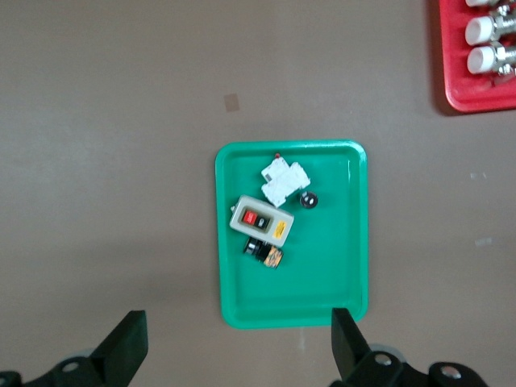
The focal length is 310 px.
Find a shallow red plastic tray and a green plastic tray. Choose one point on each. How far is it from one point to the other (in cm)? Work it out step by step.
Shallow red plastic tray: pixel (472, 93), depth: about 56.2 cm
Green plastic tray: pixel (319, 276), depth: about 58.0 cm
Offset in the image plane: about 43.4 cm
Depth offset = 58.0 - 56.2 = 1.8 cm
Distance = sqrt(offset in the image plane^2 + depth offset^2) = sqrt(43.4^2 + 1.8^2) = 43.4 cm
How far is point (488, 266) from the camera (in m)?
0.594
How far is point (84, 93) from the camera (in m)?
0.540
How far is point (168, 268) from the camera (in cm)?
57.1
